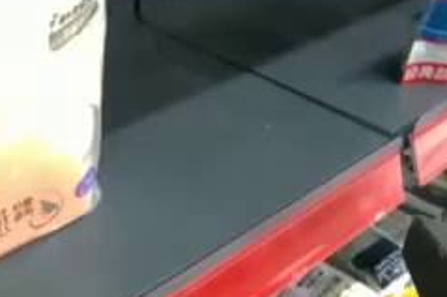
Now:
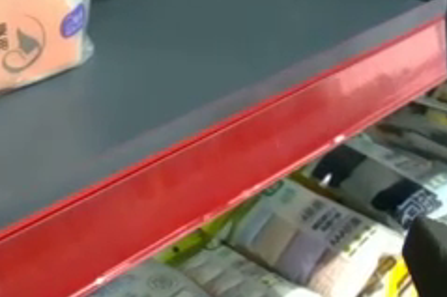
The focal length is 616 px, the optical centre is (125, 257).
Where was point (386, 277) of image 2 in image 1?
out of view
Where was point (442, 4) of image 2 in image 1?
[396, 144]
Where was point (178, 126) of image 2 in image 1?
[170, 280]
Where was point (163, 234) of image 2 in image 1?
out of view
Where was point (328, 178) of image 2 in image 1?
hidden
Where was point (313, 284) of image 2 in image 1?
out of view
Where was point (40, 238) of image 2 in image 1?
out of view
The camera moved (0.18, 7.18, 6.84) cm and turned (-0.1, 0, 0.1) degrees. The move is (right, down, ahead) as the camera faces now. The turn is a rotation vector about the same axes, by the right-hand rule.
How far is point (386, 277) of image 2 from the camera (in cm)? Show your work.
Same point in image 1: out of view, so can't triangulate
Depth by eye: about 74.2 cm
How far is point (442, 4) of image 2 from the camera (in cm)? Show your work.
Same point in image 1: (396, 144)
Lens distortion: small
Without the rotation = (396, 144) rotated by (0.1, 0, -0.1) degrees = (396, 142)
Shift in y = 142 - 4 = 138 px
Pixels from centre = 142 - 257 = -115 px
Depth = (focal length * move down - pixels from centre * move ahead) / shift = (616 * 7.18 - (-115) * 6.84) / 138 = (4422.88 - (-786.6)) / 138 = 5209.48 / 138 = 37.7 cm
